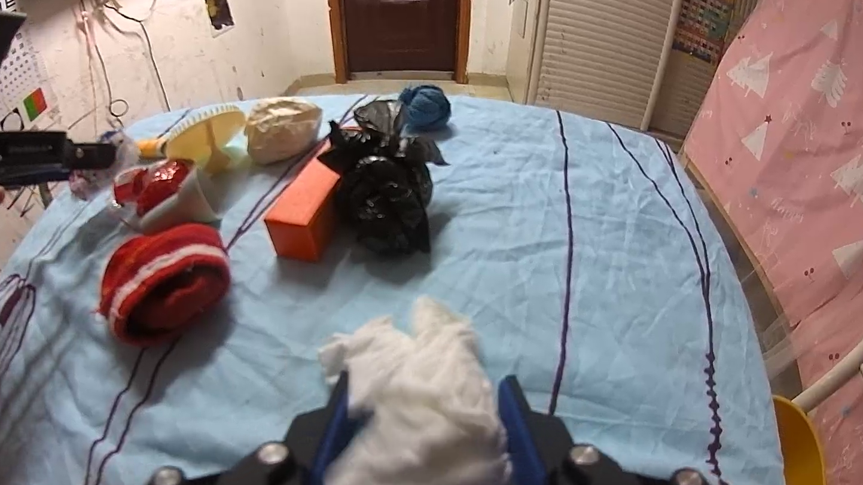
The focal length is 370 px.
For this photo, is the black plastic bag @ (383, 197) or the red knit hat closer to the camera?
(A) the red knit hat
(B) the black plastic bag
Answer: (A) the red knit hat
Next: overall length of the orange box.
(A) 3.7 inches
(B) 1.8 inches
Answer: (B) 1.8 inches
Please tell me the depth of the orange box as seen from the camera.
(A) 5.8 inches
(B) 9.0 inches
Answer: (A) 5.8 inches
